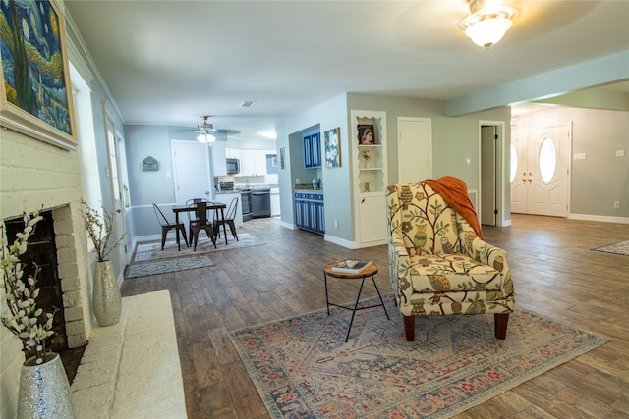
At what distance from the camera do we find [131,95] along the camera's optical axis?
4.54 meters

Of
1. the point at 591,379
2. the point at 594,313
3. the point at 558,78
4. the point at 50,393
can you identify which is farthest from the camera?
the point at 558,78

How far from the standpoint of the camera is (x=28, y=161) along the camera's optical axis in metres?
1.31

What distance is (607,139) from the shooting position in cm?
660

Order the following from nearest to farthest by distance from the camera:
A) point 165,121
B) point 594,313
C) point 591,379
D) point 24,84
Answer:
point 24,84, point 591,379, point 594,313, point 165,121

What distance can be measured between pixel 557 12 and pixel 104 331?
3955 millimetres

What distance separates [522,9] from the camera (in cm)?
256

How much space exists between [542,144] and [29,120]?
9.02 m

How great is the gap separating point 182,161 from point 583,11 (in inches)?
264

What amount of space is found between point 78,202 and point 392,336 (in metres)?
2.20

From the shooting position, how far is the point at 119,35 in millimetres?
2727

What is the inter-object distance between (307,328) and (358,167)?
125 inches

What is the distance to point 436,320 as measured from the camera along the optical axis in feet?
8.45

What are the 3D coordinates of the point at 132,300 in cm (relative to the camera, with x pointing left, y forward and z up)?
(138, 255, -69)

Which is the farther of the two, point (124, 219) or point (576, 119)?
point (576, 119)

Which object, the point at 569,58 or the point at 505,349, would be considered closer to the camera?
the point at 505,349

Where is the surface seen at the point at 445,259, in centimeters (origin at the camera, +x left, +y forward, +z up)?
(-94, 240, -36)

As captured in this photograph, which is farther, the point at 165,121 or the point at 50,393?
the point at 165,121

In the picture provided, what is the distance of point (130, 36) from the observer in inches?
108

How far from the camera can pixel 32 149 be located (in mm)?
1364

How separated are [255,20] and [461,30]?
175 centimetres

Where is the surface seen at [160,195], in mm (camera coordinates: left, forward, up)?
(3161, 6902, 283)

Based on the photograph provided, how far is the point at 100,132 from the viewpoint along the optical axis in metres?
3.44
